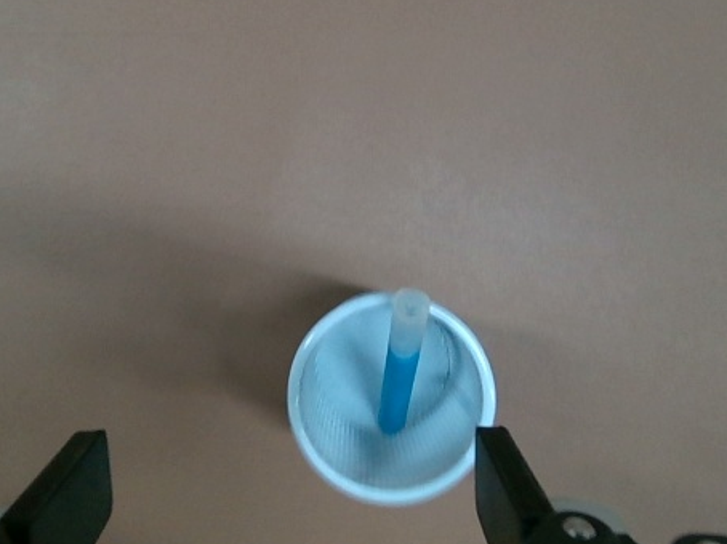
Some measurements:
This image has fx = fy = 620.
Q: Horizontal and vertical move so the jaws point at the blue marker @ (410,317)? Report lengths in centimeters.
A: 4.2 to the right, 0.8 up
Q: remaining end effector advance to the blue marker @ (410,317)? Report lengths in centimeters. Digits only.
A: 8.6
